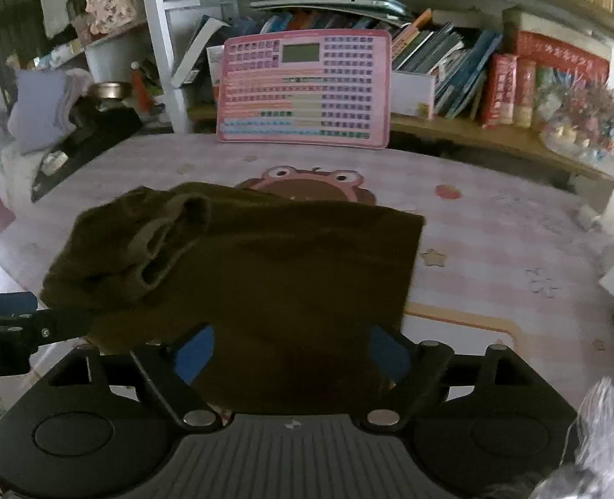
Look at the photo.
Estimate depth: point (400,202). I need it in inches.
14.3
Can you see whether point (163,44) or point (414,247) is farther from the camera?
point (163,44)
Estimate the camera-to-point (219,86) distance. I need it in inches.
21.7
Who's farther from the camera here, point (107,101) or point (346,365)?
point (107,101)
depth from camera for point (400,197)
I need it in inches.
14.6
